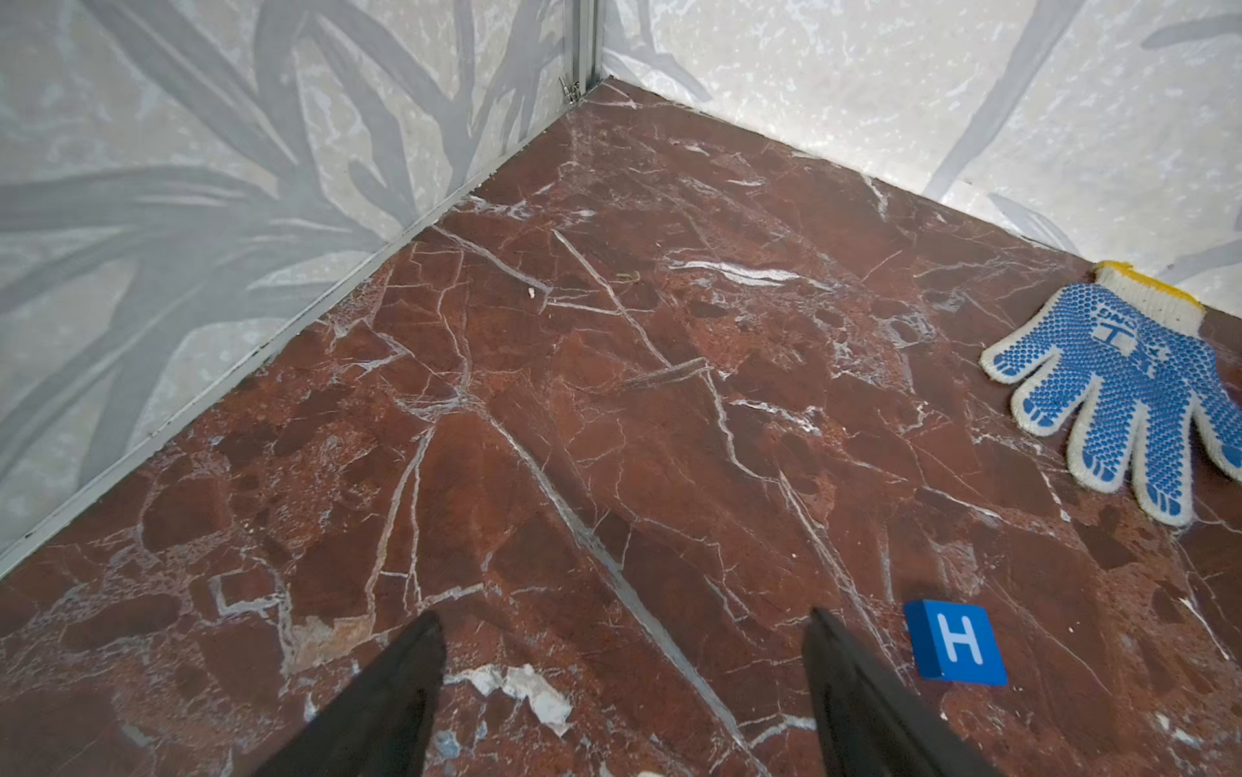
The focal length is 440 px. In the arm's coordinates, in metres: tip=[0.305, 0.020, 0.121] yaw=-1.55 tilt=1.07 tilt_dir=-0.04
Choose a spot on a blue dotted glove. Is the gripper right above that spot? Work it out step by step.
Blue dotted glove: pixel (1114, 349)
Where the gripper would land: (585, 674)
Offset right in the picture ≈ 0.374 m
Offset up in the picture ≈ 0.181 m
Picture right, in the arm's axes = (cos(yaw), sin(yaw)) = (cos(-1.55), sin(-1.55)) = (0.021, -1.000)
Picture up, in the arm's axes = (-sin(yaw), cos(yaw)) = (1.000, 0.021)
Move = offset right · picture right + offset up · picture up = 0.374 · (0.021, -1.000) + 0.181 · (1.000, 0.021) = (0.189, -0.370) m
Target = tip + move = (0.305, 0.020) + (0.189, -0.370) = (0.494, -0.350) m
Length of the move = √(0.189² + (-0.370)²) = 0.415 m
Lined up (within 0.02 m)? 0.415 ≥ 0.02, so no
